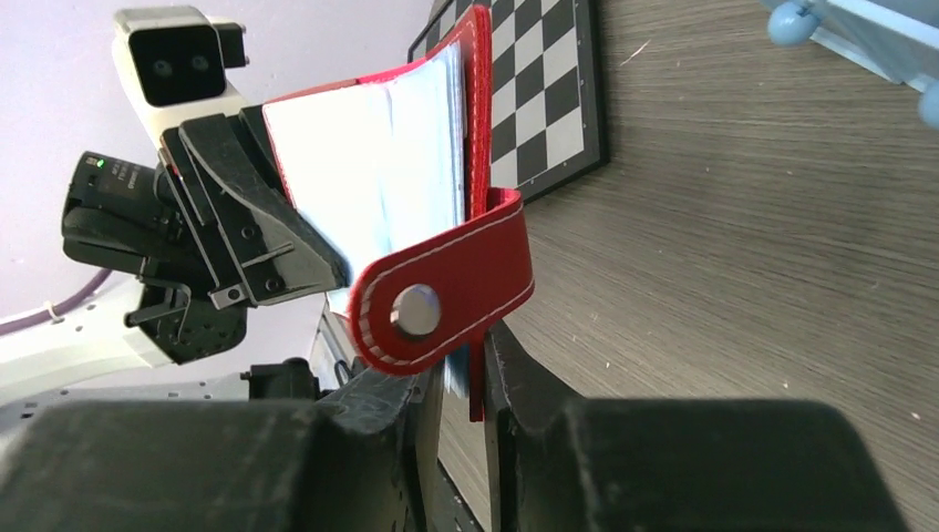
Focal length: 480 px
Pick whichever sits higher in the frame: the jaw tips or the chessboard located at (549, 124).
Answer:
The chessboard located at (549, 124)
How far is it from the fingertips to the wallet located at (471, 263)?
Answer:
55 millimeters
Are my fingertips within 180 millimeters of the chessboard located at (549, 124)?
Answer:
No
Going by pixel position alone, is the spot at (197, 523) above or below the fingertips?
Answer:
Below
